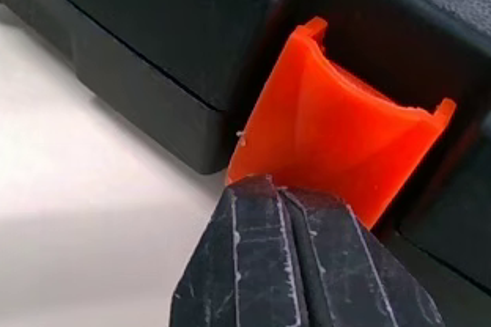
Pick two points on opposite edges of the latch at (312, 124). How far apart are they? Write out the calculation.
Real size ≈ 2.5 cm
Edges: (261, 92), (405, 182)
Size in pixels = √((405 - 261)² + (182 - 92)²) = 170 px
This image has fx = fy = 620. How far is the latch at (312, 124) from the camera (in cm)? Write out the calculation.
Distance = focal length × real size / size in pixels = 620 × 2.5 / 170 = 9.1 cm
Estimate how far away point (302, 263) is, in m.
0.07
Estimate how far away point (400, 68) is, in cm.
9.4
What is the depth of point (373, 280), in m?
0.07
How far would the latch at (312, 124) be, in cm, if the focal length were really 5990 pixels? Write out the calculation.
Distance = focal length × real size / size in pixels = 5990 × 2.5 / 170 = 88.1 cm
